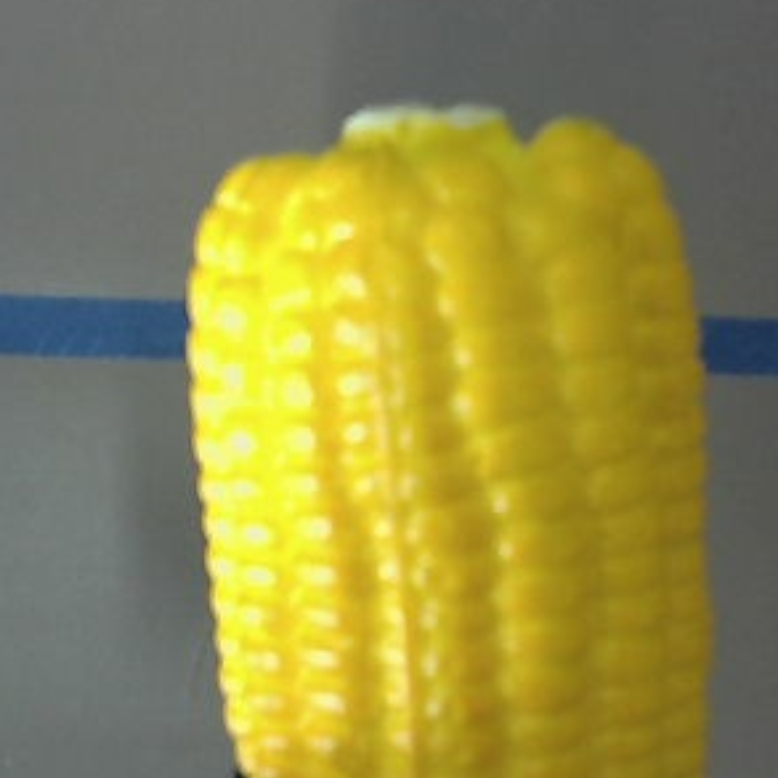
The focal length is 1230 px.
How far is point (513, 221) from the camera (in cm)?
10.7
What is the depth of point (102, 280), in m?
0.20
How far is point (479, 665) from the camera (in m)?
0.11
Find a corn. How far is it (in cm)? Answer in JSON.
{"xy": [444, 343], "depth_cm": 10.5}
